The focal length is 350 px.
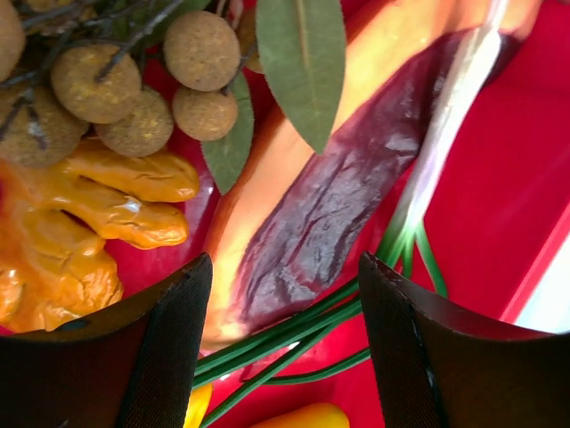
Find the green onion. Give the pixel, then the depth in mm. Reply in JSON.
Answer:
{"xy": [267, 346], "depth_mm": 198}

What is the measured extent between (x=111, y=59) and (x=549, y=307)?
389 mm

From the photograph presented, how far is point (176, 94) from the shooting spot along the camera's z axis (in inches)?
5.08

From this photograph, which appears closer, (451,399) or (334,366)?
(451,399)

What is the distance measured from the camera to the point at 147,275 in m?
0.193

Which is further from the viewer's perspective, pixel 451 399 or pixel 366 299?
pixel 366 299

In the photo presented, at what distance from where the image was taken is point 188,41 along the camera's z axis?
0.352 ft

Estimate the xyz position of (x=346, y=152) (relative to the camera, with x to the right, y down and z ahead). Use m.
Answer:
(0.028, -0.032, 0.171)

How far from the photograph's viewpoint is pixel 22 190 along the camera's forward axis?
0.139m

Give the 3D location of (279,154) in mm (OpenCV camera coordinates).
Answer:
(-4, -28, 158)

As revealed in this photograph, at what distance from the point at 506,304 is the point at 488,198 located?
0.188ft

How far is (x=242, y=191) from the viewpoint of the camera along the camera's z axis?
0.533 ft

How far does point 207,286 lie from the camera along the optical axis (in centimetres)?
14.1

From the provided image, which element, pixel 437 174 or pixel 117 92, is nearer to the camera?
pixel 117 92

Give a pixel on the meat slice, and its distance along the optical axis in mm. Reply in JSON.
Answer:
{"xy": [329, 205], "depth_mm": 183}

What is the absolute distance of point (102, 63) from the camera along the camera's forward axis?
0.329 ft

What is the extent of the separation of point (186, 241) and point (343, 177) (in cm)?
9.1

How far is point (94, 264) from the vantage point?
0.537 feet

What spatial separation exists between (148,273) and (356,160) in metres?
0.128
